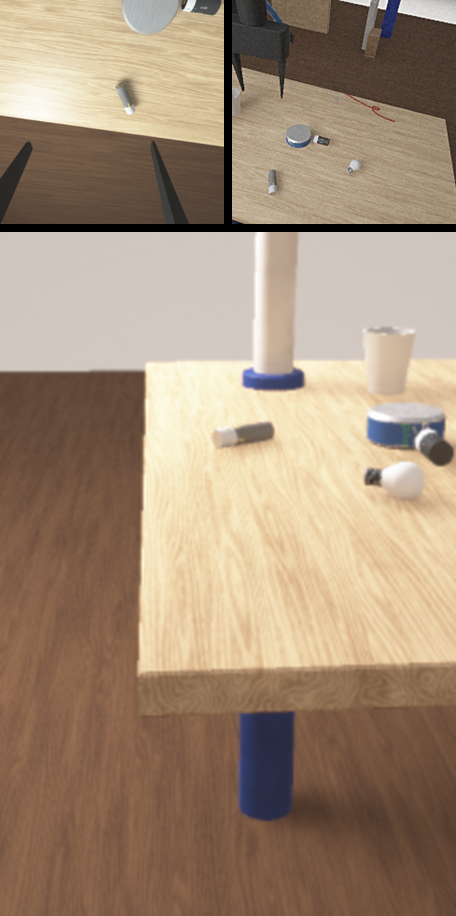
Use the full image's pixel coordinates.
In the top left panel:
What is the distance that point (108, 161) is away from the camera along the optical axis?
5.265 ft

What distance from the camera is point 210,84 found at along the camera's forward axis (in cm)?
35.9

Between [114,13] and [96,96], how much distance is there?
16.7cm

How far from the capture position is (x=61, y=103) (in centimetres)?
40.3

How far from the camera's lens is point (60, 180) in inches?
71.34

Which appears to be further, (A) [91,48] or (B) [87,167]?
(B) [87,167]

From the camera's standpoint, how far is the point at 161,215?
2170 mm

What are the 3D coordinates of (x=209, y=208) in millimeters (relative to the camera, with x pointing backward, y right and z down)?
(-2015, 1132, 1113)

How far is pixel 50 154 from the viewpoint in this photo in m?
1.583

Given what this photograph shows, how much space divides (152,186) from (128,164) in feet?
1.401

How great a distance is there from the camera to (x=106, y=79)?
36.3 cm

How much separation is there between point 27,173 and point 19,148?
36.6 cm

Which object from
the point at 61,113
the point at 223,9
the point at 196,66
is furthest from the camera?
the point at 61,113

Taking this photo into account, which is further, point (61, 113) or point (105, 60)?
point (61, 113)

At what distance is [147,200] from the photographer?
77.75 inches

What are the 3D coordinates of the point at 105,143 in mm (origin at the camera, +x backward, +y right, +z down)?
(-1470, -56, 265)

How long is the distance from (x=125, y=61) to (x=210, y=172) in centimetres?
171.3
